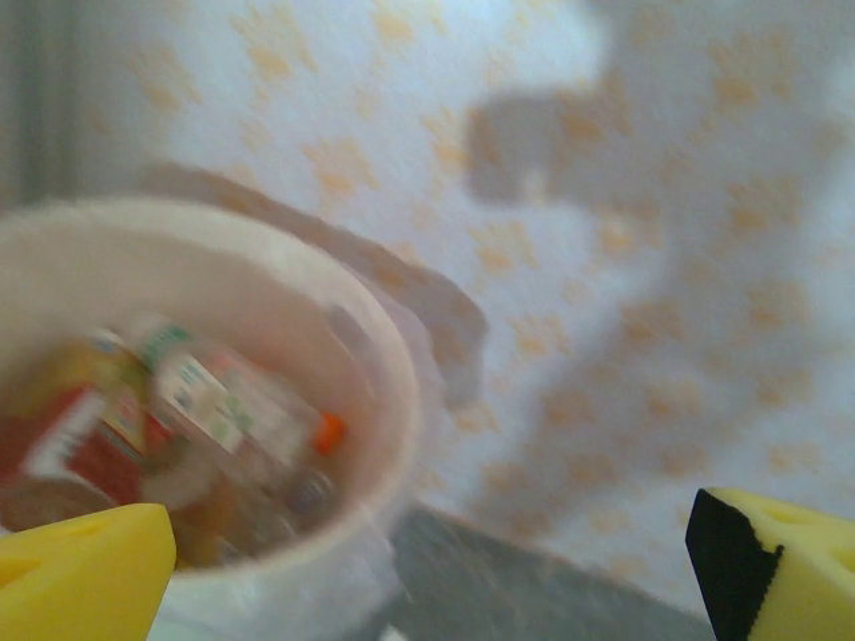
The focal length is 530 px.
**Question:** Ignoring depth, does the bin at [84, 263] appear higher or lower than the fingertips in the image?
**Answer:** Higher.

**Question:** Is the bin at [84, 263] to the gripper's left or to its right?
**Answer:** Left.

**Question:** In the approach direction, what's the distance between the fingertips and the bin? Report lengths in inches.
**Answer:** ~9.8 in.

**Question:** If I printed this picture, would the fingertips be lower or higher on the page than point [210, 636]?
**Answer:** Higher.

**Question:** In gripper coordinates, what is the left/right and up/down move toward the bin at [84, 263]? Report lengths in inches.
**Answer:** Left: 8.8 in and down: 1.6 in.

